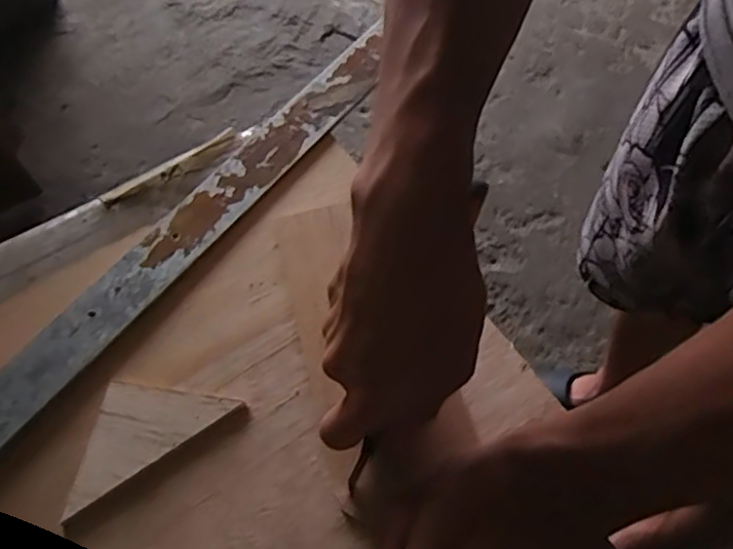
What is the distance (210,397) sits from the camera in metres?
0.361

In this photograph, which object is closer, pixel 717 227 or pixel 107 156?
pixel 717 227

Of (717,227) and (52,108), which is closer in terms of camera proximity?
(717,227)

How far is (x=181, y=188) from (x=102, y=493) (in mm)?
197

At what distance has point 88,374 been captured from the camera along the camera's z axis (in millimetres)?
369

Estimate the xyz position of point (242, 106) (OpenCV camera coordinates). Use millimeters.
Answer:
(-282, -383, 1497)

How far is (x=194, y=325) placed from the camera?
38.4cm

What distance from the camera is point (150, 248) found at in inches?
15.91

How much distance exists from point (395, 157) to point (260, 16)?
59.02 inches

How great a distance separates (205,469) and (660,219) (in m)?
0.370

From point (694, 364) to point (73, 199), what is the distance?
132.2 cm

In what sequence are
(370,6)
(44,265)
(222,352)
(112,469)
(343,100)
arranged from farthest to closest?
(370,6), (343,100), (44,265), (222,352), (112,469)

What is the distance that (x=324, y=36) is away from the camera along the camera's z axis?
62.75 inches

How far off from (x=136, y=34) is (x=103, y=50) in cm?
8.9

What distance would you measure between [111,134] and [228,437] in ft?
4.170

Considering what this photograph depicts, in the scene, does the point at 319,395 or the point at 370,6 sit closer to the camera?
the point at 319,395

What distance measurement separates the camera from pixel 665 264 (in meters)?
0.530

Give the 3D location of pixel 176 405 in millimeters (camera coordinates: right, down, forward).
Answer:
(-104, 72, 360)

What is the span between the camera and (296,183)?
16.95 inches

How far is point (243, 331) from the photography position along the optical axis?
1.255 feet

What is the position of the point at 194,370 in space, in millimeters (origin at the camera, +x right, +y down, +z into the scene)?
(-97, 55, 372)

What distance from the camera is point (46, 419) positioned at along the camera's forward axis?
1.169 feet

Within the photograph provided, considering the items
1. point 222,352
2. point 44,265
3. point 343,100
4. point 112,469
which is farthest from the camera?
point 343,100
